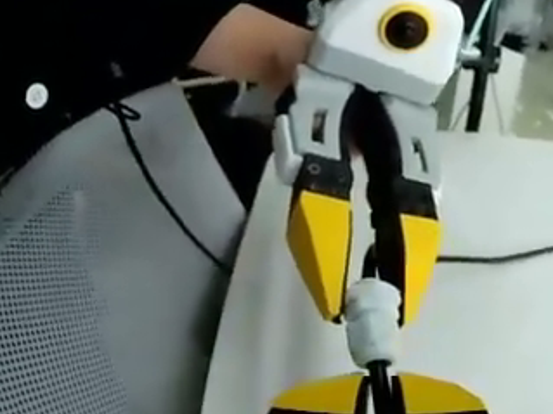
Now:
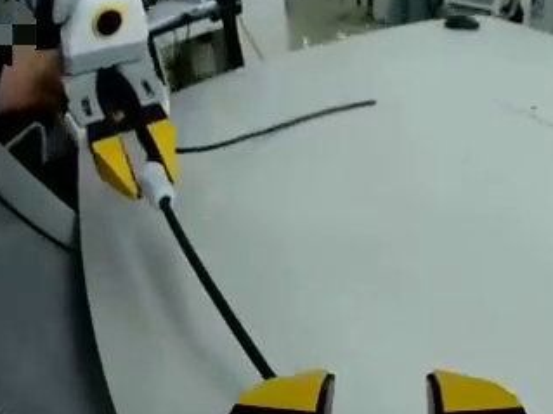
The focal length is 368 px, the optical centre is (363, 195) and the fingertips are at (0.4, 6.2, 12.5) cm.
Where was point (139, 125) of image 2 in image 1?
[386, 205]
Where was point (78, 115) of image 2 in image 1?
[300, 130]
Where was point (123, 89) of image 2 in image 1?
[383, 134]
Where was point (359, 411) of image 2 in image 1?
out of view
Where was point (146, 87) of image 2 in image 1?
[418, 151]
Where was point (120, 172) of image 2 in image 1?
[325, 264]
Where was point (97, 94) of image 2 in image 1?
[342, 119]
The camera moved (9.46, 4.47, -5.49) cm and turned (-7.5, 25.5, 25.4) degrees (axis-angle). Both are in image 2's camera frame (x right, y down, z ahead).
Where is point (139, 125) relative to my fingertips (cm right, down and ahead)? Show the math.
Match in image 1: (386, 205)
Lens distortion: too large to triangulate
Depth by eye ≈ 23.8 cm
Right of the camera ≈ -16.9 cm
Down from the camera ≈ -5.3 cm
Offset = (right, down, depth) - fingertips = (-16.9, -5.3, 23.8) - (0.4, 6.2, 12.5) = (-17.3, -11.5, 11.3) cm
If I closed now, would that point be between the fingertips? no
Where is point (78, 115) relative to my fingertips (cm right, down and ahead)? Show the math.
Match in image 1: (300, 130)
Lens distortion: too large to triangulate
Depth by eye ≈ 20.3 cm
Right of the camera ≈ -20.6 cm
Down from the camera ≈ -5.8 cm
Offset = (right, down, depth) - fingertips = (-20.6, -5.8, 20.3) - (0.4, 6.2, 12.5) = (-21.0, -12.0, 7.8) cm
If I closed now, would that point be between the fingertips? no
